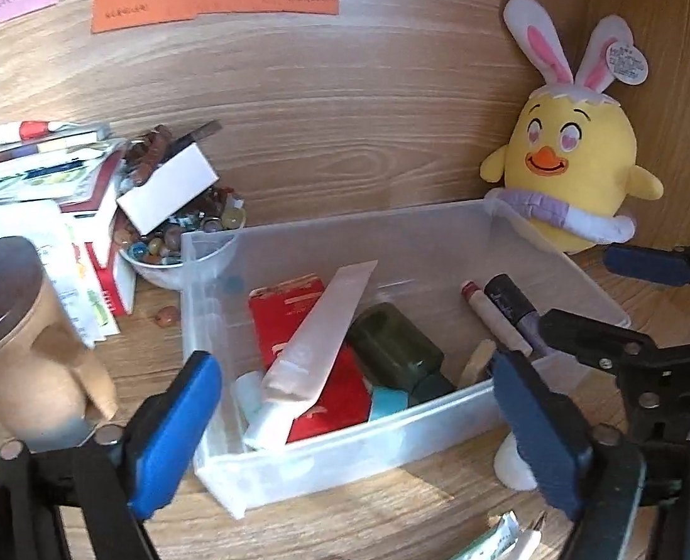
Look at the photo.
What depth would a depth sensor at the camera report for the surface at (310, 76)?
A) 20.0 centimetres
B) 30.4 centimetres
B
What's the length of the vector from the surface at (371, 170) to the surface at (208, 218)?
A) 28.2 centimetres
B) 11.6 centimetres
C) 18.1 centimetres
C
Tell me how far into the scene the surface at (208, 218) sits, measured from the camera.
A) 28.2 centimetres
B) 123.0 centimetres
C) 257.1 centimetres
D) 58.9 centimetres
A
Find the distance between the surface at (287, 50) and the camera.
A) 28.3 centimetres
B) 13.0 centimetres
A
Tell me the distance from the viewpoint to the surface at (193, 195).
A) 16.1 centimetres
B) 26.0 centimetres
B
What's the distance from my viewpoint to the surface at (477, 335)?
A) 43.8 centimetres
B) 28.8 centimetres
C) 101.3 centimetres
D) 66.6 centimetres
B
